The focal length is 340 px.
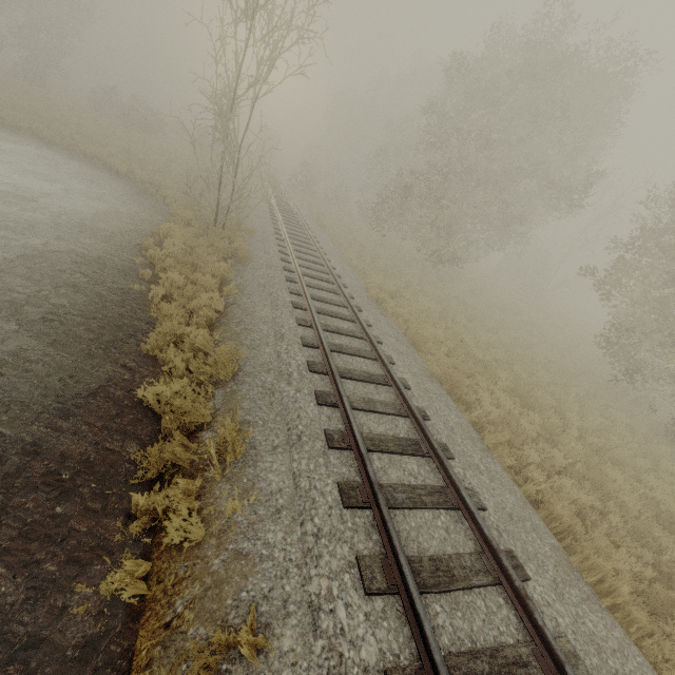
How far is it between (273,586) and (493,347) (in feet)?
44.0

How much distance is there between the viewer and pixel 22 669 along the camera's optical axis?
2846 millimetres

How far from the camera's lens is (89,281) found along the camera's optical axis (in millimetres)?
8172

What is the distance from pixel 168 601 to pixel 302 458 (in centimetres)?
218

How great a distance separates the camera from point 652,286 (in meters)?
13.7

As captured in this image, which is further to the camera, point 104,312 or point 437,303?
point 437,303

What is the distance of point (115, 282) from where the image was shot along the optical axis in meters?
8.55

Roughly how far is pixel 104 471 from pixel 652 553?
32.6 ft

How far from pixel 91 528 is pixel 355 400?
14.0ft

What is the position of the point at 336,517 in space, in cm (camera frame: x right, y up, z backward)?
(-1, -228, -428)

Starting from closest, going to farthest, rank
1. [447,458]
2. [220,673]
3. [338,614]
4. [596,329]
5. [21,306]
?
[220,673] → [338,614] → [447,458] → [21,306] → [596,329]

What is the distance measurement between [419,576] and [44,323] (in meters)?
7.63

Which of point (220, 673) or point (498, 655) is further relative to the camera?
point (498, 655)

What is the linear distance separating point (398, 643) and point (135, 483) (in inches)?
143

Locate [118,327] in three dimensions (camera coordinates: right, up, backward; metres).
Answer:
(-4.59, 0.21, -7.08)

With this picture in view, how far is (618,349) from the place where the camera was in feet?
48.5

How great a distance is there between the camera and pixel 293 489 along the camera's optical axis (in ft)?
15.0

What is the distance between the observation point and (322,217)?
76.6 feet

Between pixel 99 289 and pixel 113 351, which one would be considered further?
pixel 99 289

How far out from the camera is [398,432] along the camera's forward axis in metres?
6.25

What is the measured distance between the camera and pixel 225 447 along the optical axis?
4.56 metres

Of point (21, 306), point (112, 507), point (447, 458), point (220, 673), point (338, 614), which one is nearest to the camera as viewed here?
point (220, 673)

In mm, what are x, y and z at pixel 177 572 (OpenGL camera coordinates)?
(-1708, -2508, -3607)
